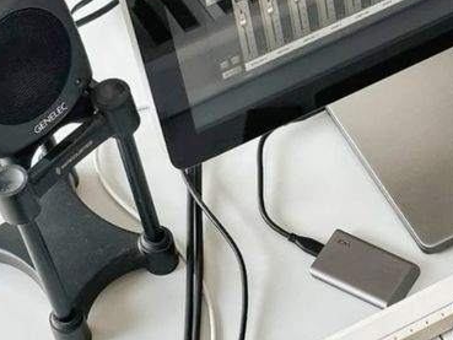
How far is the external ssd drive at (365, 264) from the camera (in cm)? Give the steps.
Opposite edges: (319, 251), (409, 293)
True span ≈ 7.9 cm
Apparent span = √((409 - 319)² + (293 - 251)²) = 99 px
Focal length ≈ 1270 px
Depth = focal length × true span / apparent span = 1270 × 7.9 / 99 = 101.3 cm
